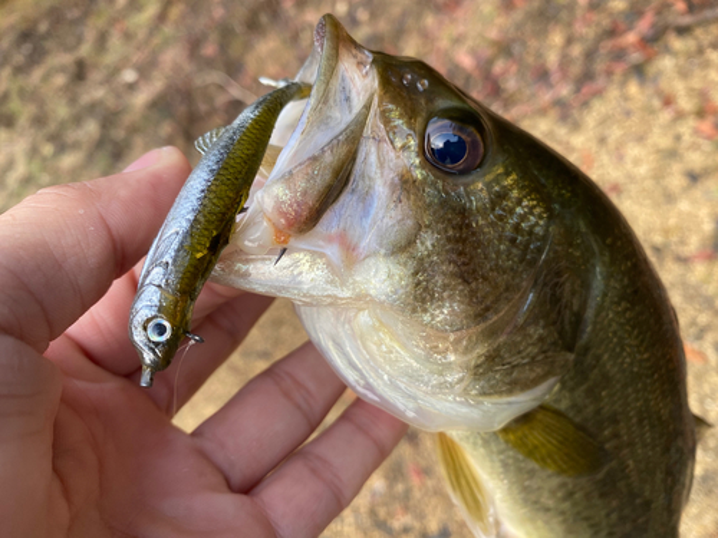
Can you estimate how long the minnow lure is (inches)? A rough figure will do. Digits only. 3
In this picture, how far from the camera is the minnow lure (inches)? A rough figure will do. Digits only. 6
